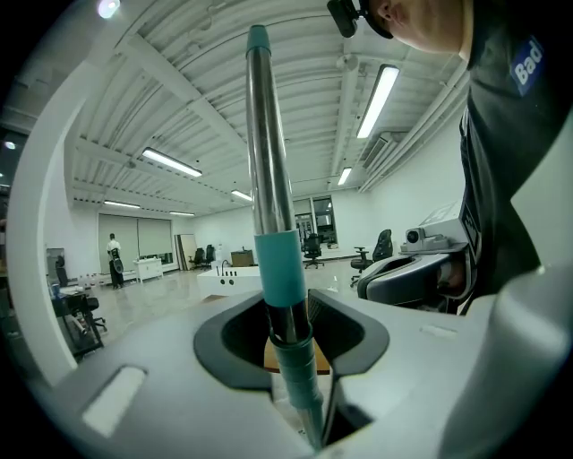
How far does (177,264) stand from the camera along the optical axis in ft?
16.507

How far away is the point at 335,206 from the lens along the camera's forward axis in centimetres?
483.9

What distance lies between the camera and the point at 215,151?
2.170m

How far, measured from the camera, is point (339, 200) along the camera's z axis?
15.794ft

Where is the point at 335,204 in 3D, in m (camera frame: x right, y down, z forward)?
(1.741, -0.746, 4.844)

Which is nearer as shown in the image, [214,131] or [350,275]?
[214,131]

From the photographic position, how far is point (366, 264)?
7.477ft

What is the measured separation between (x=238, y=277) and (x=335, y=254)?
3654mm

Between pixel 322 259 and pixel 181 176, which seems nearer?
pixel 181 176

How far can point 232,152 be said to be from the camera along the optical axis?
231.8cm

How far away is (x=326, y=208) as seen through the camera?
195.72 inches

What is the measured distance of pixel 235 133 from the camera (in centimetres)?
179.6

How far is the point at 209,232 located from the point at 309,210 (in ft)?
14.097

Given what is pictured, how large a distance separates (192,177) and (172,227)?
3588mm

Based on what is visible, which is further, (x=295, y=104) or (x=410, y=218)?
(x=410, y=218)

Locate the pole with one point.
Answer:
[273, 261]

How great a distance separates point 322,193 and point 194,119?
450.7cm

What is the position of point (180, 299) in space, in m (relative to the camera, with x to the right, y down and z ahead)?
(-2.395, 1.665, 2.281)
